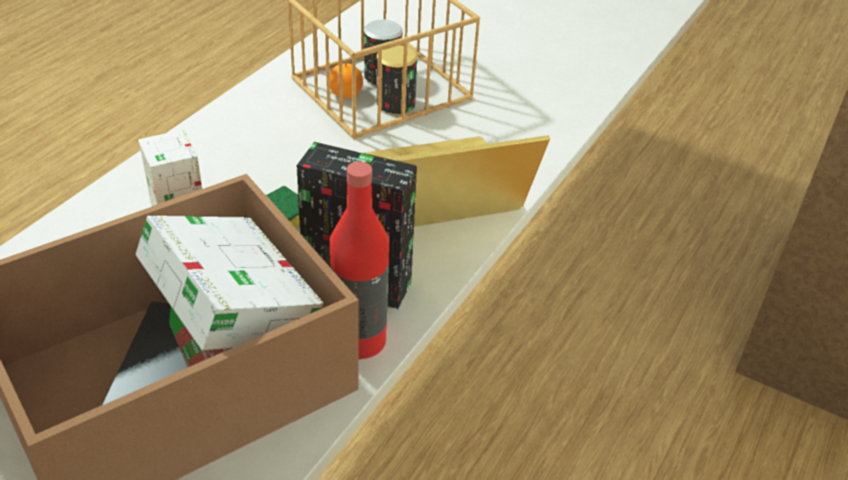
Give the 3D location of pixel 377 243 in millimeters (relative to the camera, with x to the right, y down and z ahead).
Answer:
(-59, 4, 1187)

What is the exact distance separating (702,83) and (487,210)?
202.5 centimetres

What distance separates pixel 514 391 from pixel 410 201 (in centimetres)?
103.8

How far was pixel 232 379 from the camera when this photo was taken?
110.1 cm

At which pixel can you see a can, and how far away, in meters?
[395,80], 1.709 meters

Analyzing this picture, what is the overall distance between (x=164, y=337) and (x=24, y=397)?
19.1cm

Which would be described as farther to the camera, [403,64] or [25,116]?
[25,116]

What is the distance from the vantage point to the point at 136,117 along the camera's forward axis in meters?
2.99

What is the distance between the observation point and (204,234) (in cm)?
120.8

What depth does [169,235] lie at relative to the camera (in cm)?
117.2

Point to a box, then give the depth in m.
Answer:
[223, 278], 1.134 m

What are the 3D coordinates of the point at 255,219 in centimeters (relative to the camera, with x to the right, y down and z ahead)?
(-24.0, -2.9, 134.0)

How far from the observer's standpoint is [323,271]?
118.9cm

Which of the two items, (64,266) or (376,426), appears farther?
(376,426)

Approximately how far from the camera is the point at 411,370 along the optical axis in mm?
2251

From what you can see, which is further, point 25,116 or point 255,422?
point 25,116

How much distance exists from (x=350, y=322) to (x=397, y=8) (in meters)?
1.10

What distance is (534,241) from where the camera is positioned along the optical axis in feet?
8.61

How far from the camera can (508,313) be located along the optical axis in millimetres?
2408
